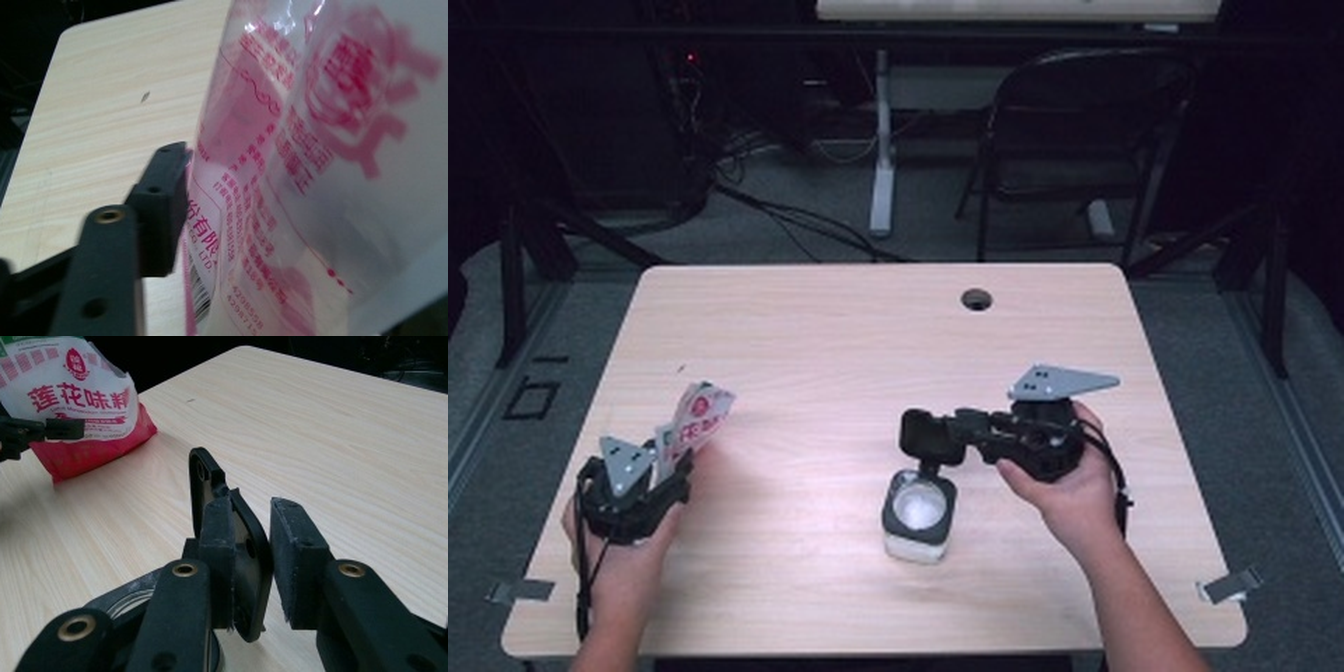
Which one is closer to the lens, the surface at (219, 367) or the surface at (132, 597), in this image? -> surface at (132, 597)
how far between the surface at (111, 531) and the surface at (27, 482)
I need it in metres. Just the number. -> 0.191
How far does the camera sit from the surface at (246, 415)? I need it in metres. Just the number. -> 0.451
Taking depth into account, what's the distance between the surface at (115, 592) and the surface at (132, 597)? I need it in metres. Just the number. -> 0.011
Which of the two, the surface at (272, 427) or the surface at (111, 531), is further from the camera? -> surface at (272, 427)
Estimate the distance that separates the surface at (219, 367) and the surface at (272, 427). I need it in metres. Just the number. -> 0.244
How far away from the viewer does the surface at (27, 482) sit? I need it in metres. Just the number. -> 0.428
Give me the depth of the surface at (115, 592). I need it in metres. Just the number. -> 0.180
